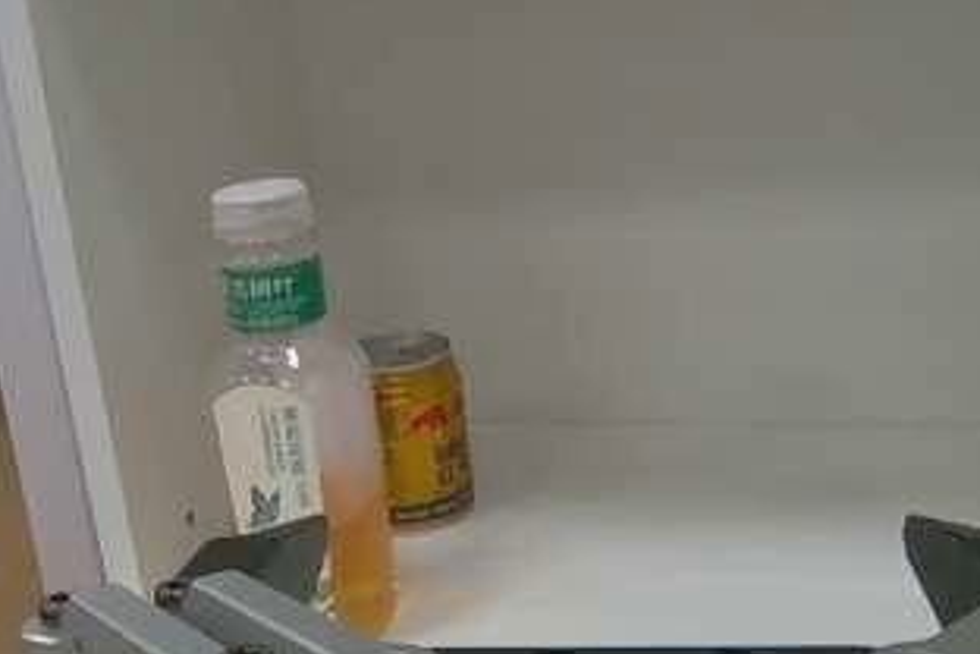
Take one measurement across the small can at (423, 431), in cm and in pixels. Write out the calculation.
True span ≈ 9.7 cm
Endpoints: (407, 334), (438, 520)
Span in pixels = √((438 − 407)² + (520 − 334)²) = 189 px
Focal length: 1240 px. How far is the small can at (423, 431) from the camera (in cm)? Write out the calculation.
Depth = focal length × true span ÷ span in pixels = 1240 × 9.7 ÷ 189 = 63.6 cm
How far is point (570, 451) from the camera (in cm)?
71.8
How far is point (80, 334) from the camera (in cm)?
53.8
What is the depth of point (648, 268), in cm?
72.3
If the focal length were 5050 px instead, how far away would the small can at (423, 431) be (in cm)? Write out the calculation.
Depth = focal length × true span ÷ span in pixels = 5050 × 9.7 ÷ 189 = 259.2 cm
